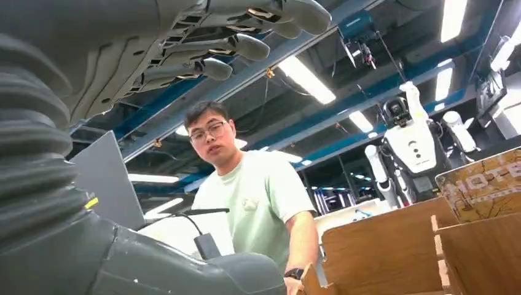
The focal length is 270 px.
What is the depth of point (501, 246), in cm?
15.2
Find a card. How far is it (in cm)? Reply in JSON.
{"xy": [485, 185], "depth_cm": 15.4}
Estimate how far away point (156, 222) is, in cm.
61.0
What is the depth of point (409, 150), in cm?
178.9
